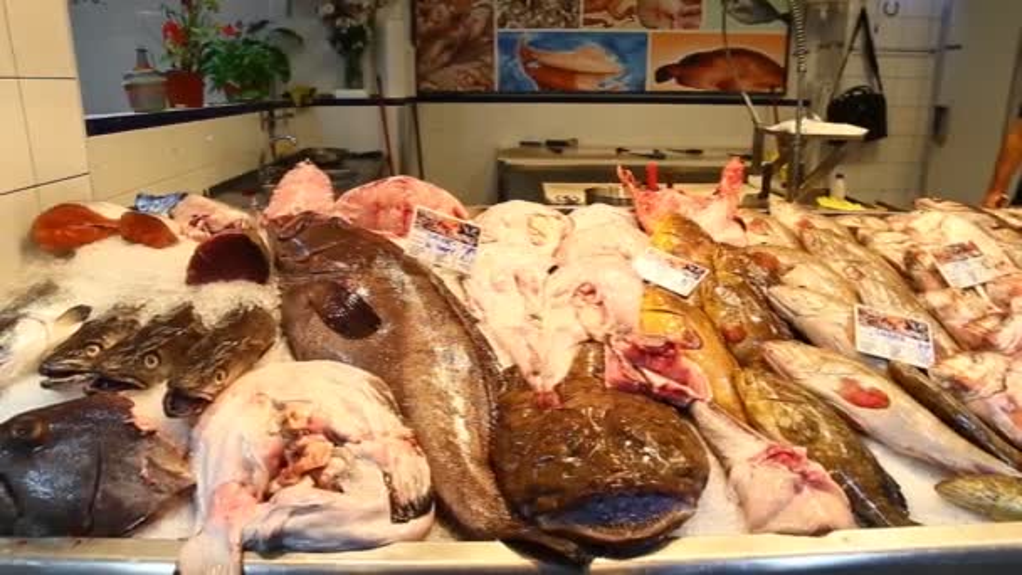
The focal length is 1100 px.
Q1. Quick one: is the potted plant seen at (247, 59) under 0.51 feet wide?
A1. no

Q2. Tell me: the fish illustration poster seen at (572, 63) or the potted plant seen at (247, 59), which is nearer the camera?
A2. the potted plant

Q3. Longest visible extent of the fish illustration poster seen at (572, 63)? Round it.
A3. 2 feet

